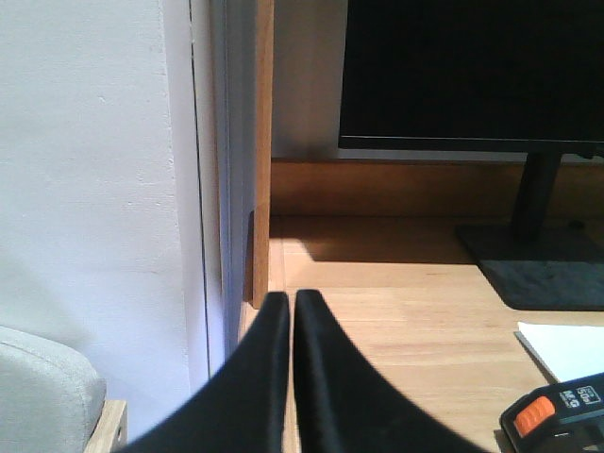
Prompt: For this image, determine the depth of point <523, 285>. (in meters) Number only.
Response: 0.519

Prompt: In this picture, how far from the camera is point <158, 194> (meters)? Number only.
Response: 0.426

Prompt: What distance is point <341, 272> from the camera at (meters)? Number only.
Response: 0.554

